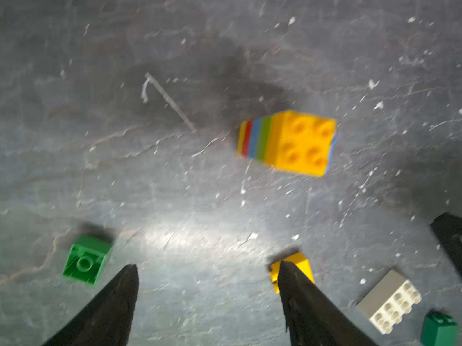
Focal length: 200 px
Q1. Please say distance from gripper finger tip until the assembled column at pixel x=286, y=141. Measure in inches.
A1. 3.1 inches.

Q2. Please say distance from gripper finger tip until the dark green brick at pixel x=438, y=330. Measure in inches.
A2. 14.4 inches.

Q3. Please say distance from gripper finger tip until the white oblong brick at pixel x=388, y=301. Measure in inches.
A3. 10.7 inches.

